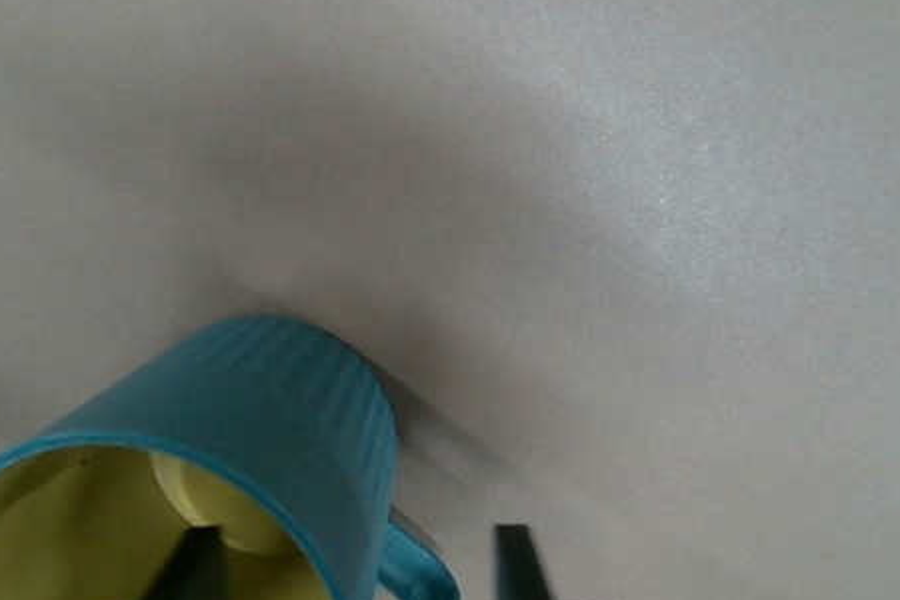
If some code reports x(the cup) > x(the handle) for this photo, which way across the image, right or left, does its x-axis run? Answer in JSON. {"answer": "left"}
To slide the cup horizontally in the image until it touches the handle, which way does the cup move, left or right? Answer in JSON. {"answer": "right"}
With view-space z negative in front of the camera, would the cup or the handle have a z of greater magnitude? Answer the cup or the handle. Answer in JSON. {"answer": "the handle"}
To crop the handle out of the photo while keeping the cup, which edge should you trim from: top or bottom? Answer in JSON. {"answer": "bottom"}
